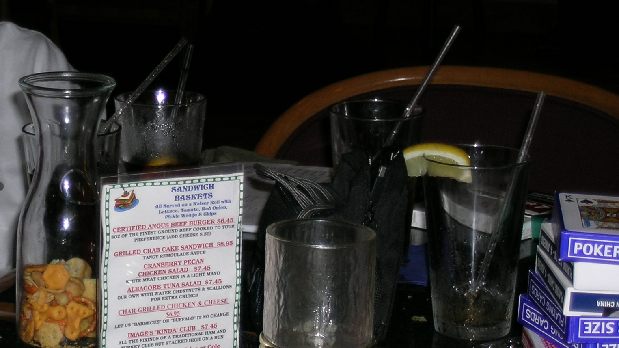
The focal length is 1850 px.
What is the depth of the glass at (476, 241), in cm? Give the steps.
Endpoints: (480, 145), (459, 338)
True size ≈ 16.3 cm
Size in the image = √((480 − 459)² + (338 − 145)²) = 194 px
Depth = focal length × true size ÷ size in the image = 1850 × 16.3 ÷ 194 = 155.4 cm
